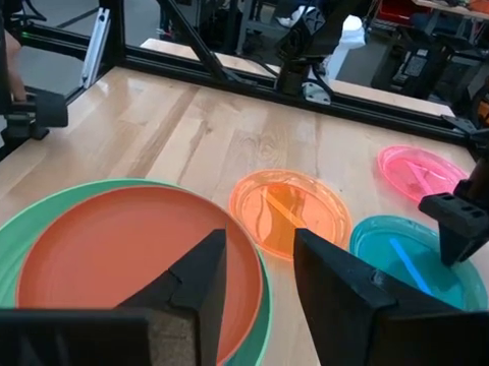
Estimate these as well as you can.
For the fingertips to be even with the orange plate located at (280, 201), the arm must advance 31.3 cm.
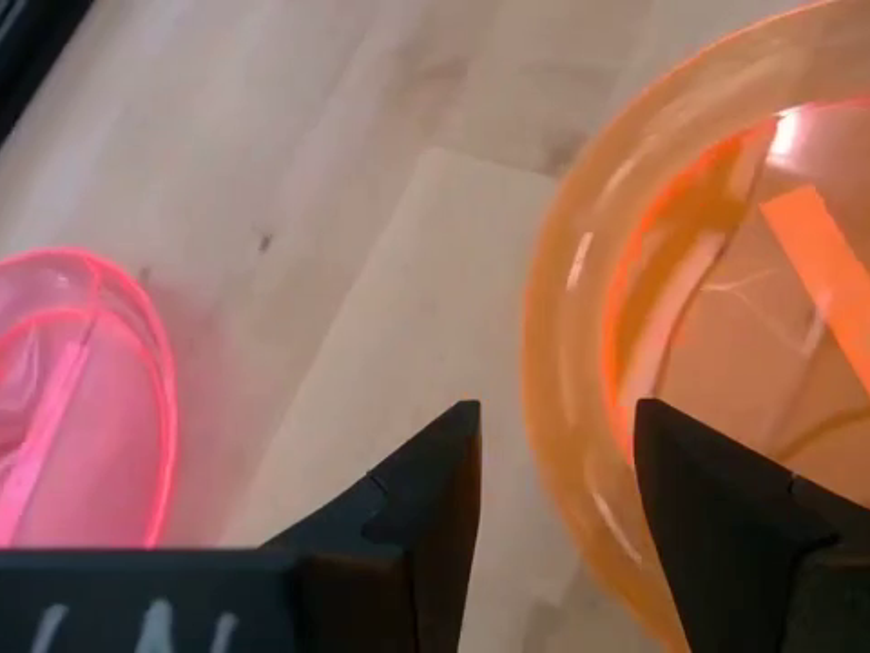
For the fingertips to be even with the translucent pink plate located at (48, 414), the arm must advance 7.2 cm.
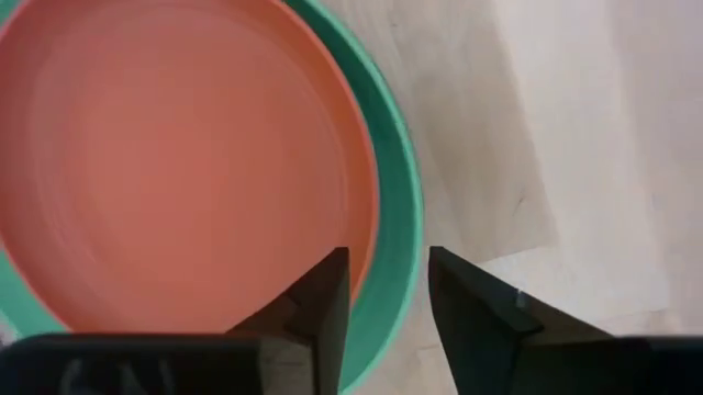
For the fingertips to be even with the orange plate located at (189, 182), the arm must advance 8.1 cm.
